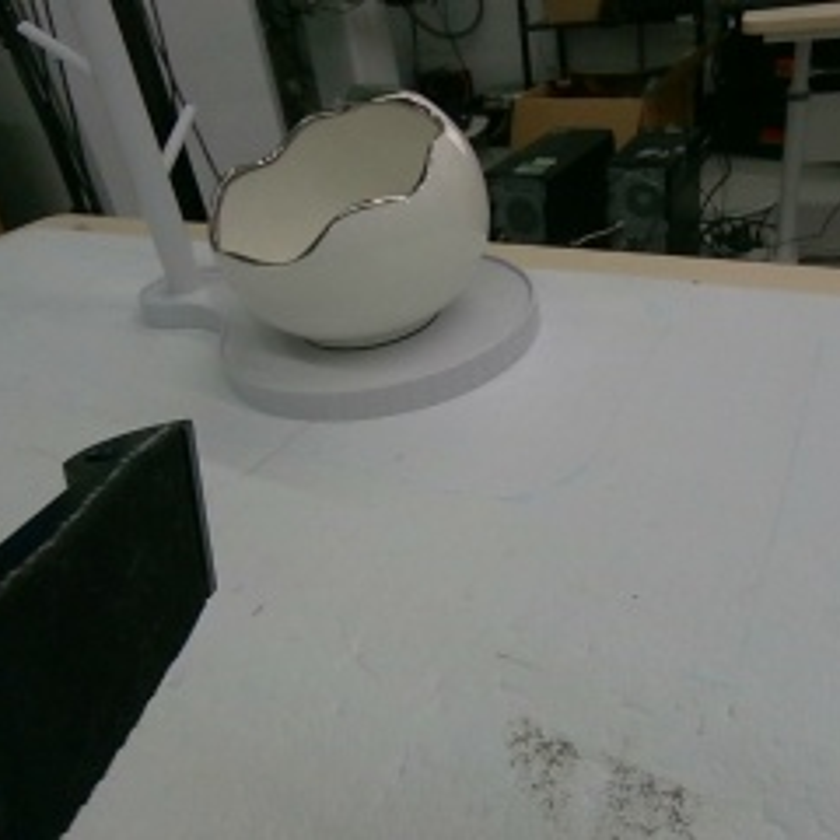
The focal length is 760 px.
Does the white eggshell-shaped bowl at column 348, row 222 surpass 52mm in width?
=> yes
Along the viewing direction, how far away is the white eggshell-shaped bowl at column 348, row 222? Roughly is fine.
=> approx. 12in
